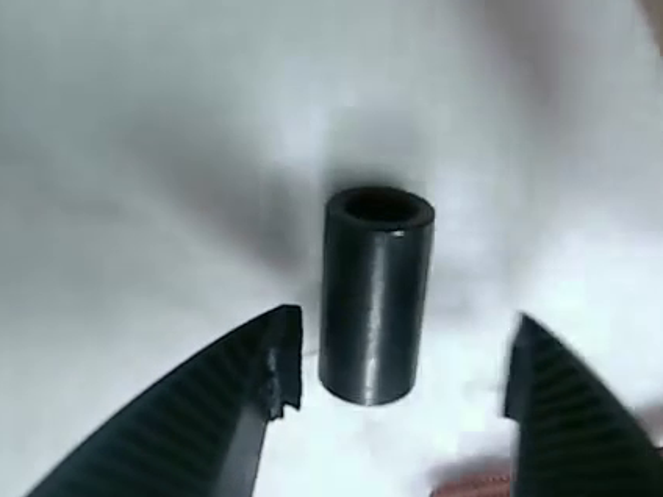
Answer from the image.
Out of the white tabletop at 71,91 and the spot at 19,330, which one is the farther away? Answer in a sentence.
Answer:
Between the white tabletop at 71,91 and the spot at 19,330, the one lying at greater depth is the spot at 19,330.
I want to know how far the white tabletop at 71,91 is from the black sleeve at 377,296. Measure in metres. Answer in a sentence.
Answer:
A string stretched from the white tabletop at 71,91 to the black sleeve at 377,296 would measure 0.06 metres.
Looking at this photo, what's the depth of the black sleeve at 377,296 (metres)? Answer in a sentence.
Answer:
In camera coordinates, the black sleeve at 377,296 has a depth of 0.12 metres.
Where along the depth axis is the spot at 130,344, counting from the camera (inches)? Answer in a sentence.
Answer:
The spot at 130,344 appears at a camera distance of 6 inches.
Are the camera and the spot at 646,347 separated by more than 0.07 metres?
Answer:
yes
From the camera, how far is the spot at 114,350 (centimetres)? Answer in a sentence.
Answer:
Seen from the camera, the spot at 114,350 lies at a depth of 15 centimetres.
